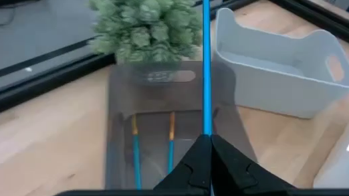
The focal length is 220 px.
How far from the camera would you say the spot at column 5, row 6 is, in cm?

181 centimetres.

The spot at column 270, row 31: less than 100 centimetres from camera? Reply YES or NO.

YES.

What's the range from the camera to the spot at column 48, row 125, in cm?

27 centimetres.

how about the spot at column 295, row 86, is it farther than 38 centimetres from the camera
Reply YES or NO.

NO.

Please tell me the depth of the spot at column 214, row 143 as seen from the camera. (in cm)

9 centimetres.

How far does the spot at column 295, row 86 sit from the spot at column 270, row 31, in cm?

26 centimetres.

